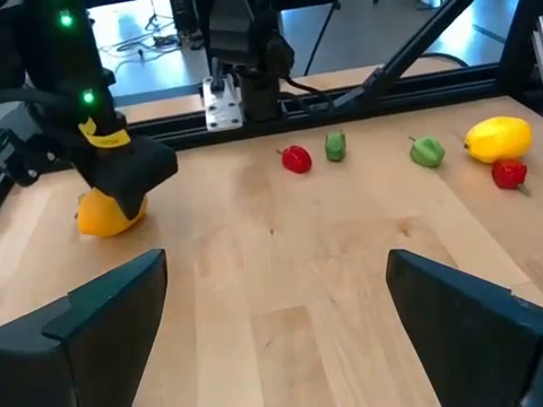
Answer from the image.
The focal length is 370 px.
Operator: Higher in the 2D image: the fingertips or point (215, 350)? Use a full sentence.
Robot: In the 2D image, the fingertips appear higher than point (215, 350).
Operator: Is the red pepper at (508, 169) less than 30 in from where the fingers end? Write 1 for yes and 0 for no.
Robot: 1
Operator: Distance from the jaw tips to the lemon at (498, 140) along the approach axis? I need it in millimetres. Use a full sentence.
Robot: Counting only the direction the gripper points, the lemon at (498, 140) is ahead of the jaw tips by 296 mm.
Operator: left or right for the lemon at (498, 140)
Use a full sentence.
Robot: Horizontally, the lemon at (498, 140) is offset from the gripper to the right.
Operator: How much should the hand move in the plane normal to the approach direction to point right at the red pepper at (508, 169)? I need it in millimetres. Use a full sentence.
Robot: Aligning the claw with the red pepper at (508, 169) in the gripper frame takes 258 mm to the right and 36 mm down.
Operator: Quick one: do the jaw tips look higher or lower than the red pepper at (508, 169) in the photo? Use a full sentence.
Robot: In the photo, the jaw tips appear lower than the red pepper at (508, 169).
